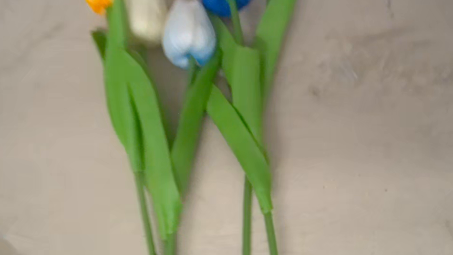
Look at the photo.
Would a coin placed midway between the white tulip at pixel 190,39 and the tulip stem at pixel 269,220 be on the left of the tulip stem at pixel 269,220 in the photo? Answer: yes
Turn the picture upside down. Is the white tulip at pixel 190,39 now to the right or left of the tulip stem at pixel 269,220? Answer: right
